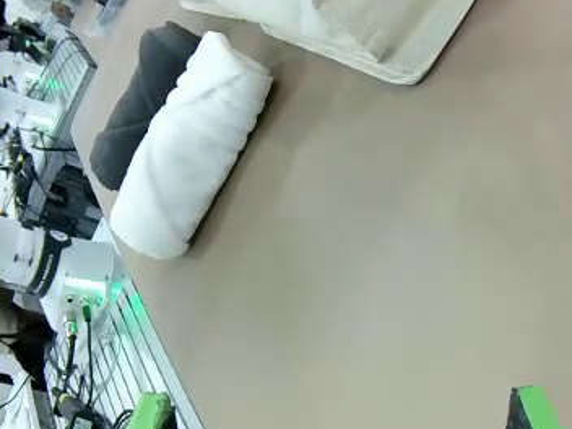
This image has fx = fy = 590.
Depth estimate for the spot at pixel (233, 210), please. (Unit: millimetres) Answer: About 546 millimetres from the camera.
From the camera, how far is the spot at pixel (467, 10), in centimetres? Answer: The depth is 38.2 centimetres.
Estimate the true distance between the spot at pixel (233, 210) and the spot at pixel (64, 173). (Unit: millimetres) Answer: Somewhere around 1717 millimetres.
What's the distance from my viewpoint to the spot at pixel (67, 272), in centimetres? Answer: Its depth is about 103.1 centimetres.
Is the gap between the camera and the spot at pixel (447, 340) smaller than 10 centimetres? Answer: no
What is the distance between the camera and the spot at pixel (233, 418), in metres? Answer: Maybe 0.453 metres.
